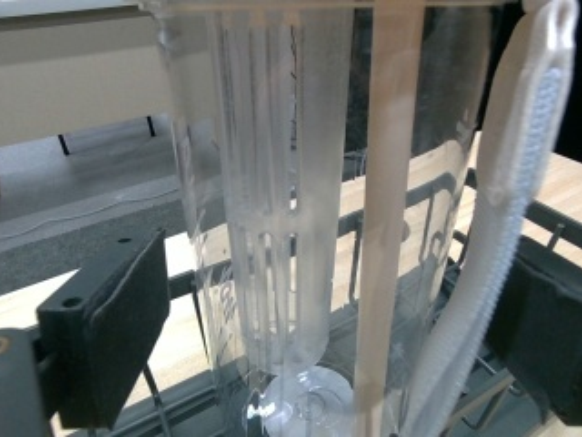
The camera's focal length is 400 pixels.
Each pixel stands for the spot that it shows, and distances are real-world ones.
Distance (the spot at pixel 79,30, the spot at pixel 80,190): 0.65 metres.
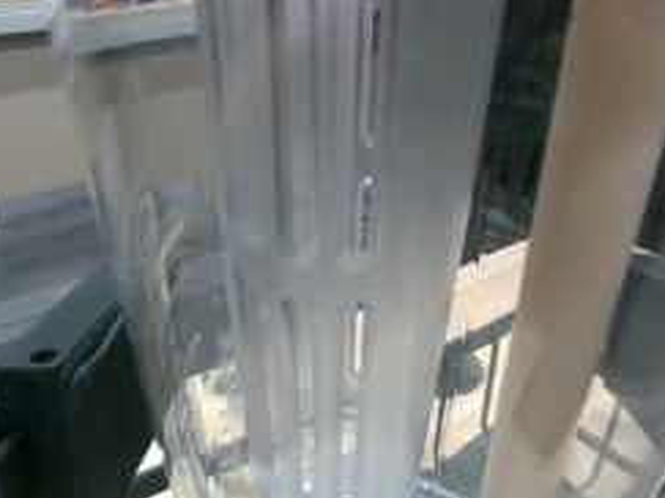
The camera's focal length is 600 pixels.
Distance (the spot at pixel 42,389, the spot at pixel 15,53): 1.41 metres.
